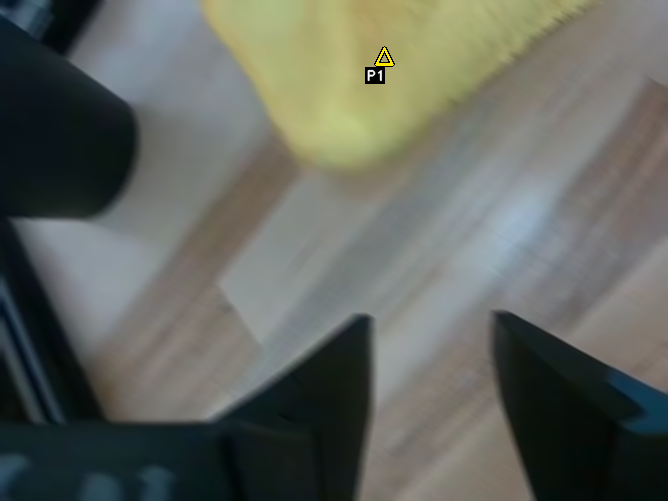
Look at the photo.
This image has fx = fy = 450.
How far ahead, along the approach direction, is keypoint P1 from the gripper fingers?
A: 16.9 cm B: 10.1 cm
B
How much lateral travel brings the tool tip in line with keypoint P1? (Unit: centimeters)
Left by 1.2 cm
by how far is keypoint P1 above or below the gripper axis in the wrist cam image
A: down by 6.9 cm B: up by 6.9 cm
B
